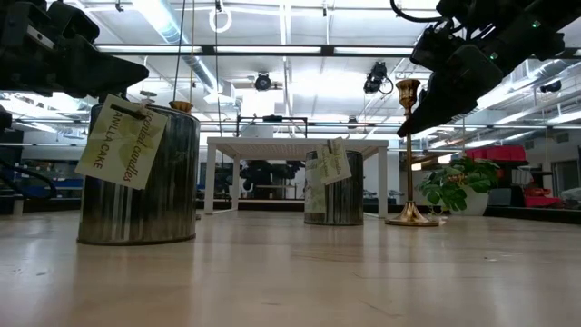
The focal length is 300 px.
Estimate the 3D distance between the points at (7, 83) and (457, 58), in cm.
52.9
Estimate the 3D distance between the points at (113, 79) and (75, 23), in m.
0.095
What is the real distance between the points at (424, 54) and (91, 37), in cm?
45.9
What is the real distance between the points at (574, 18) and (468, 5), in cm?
12.4
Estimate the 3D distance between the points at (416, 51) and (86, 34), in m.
0.450
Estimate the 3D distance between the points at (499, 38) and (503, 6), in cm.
4.6
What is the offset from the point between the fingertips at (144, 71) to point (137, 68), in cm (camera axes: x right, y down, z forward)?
-0.5, -0.1, -0.9
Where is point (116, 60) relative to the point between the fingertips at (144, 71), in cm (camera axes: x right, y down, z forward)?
-2.8, -0.9, -1.4
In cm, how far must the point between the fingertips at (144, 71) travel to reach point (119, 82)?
3.8
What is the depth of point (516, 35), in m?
0.359
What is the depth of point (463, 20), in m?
0.393
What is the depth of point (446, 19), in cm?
36.4
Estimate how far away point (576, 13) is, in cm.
35.6
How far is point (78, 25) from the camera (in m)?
0.388
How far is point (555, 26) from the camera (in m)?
0.380
